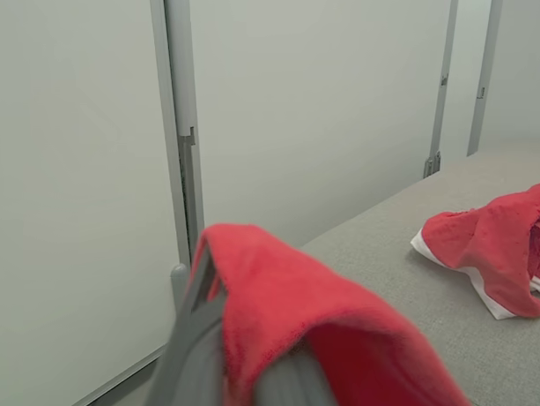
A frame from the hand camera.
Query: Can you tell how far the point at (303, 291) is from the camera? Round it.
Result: 0.08 meters from the camera.
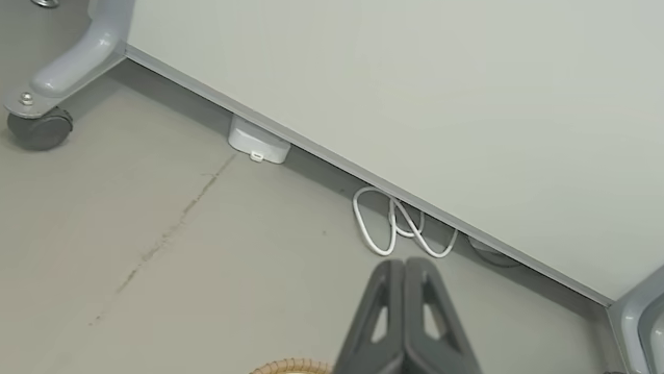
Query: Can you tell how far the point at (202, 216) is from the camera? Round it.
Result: 0.72 meters from the camera.
